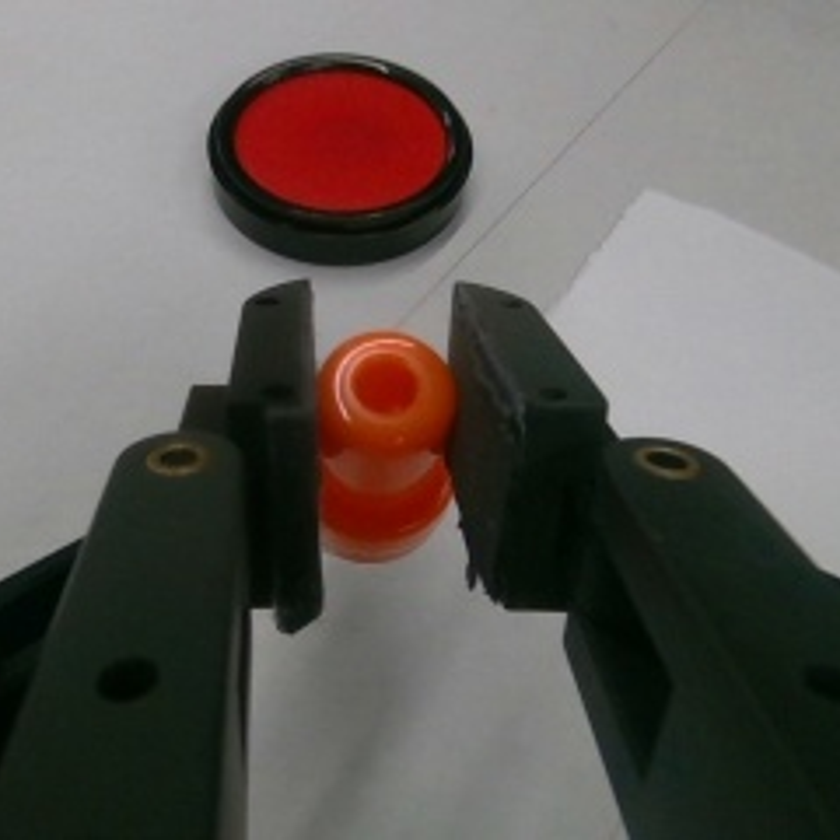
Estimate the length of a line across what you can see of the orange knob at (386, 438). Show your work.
True size ≈ 3.3 cm
Endpoints: (386, 334), (386, 558)
Size in the image = 558 - 334 = 224 px
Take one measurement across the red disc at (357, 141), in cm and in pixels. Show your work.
True size ≈ 5.4 cm
Endpoints: (236, 141), (446, 141)
Size in the image = 446 - 236 = 210 px
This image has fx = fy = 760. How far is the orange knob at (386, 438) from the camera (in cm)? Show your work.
Distance from the camera = focal length · true size / size in the image = 760 · 3.3 / 224 = 11.2 cm
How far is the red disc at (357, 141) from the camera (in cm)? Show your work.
Distance from the camera = focal length · true size / size in the image = 760 · 5.4 / 210 = 19.5 cm
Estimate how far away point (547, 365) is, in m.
0.09
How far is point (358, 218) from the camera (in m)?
0.18
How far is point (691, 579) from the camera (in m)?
0.06
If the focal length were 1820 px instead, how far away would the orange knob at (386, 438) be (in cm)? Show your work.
Distance from the camera = focal length · true size / size in the image = 1820 · 3.3 / 224 = 26.8 cm
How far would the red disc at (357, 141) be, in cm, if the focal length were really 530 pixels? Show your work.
Distance from the camera = focal length · true size / size in the image = 530 · 5.4 / 210 = 13.6 cm
